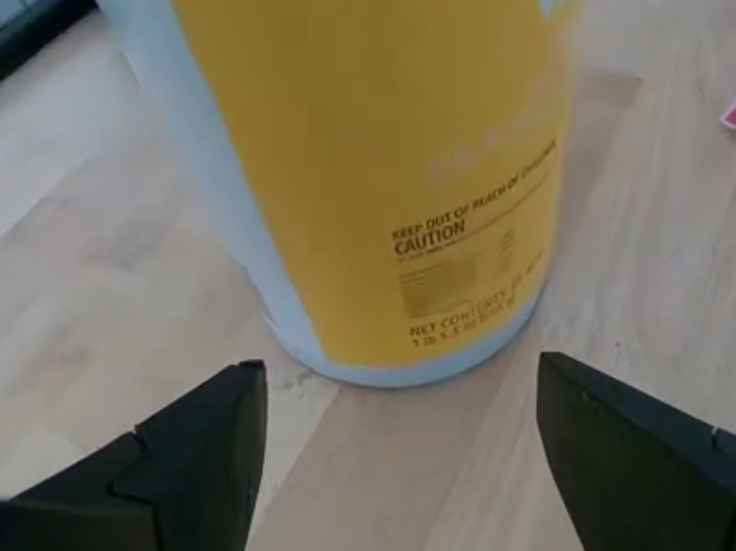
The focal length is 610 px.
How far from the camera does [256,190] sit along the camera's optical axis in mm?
127

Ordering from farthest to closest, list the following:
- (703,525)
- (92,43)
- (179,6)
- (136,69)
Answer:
(92,43), (136,69), (179,6), (703,525)

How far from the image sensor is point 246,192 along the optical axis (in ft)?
0.424

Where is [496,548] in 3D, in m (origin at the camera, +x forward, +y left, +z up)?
(0.161, -0.034, -0.072)

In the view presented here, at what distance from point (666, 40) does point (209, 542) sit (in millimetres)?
301

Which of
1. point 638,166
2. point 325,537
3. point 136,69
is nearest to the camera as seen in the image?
point 136,69

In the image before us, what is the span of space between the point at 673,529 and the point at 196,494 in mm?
55

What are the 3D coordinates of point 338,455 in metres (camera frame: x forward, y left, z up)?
(0.189, 0.010, -0.056)

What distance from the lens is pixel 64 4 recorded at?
0.392m

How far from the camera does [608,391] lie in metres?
0.090

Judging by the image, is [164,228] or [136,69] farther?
[164,228]

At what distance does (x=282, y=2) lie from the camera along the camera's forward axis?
0.300ft

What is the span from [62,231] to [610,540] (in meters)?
0.267

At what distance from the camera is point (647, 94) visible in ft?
0.870

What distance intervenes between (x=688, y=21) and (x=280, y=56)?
269 millimetres

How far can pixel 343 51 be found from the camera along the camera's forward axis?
99 millimetres

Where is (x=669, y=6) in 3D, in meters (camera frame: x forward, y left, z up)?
(0.300, -0.148, 0.133)

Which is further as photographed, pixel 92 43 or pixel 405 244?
pixel 92 43

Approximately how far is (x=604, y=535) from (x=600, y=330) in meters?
0.125

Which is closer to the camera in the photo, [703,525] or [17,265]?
[703,525]

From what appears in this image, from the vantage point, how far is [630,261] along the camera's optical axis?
0.216m

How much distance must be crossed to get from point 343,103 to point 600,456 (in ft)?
0.230

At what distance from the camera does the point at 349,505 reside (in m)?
0.179
